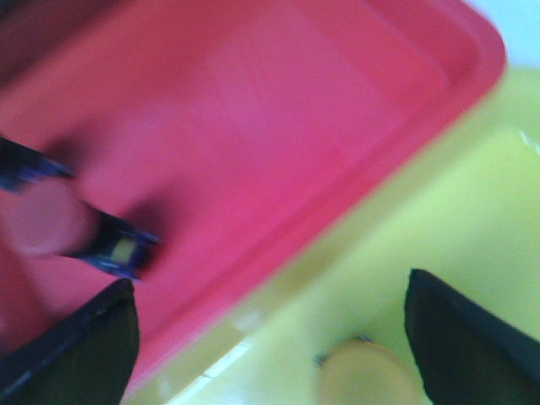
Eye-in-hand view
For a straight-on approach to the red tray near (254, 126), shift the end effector thirteen millimetres left and fifteen millimetres up.
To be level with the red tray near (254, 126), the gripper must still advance one hundred seventy-four millimetres.
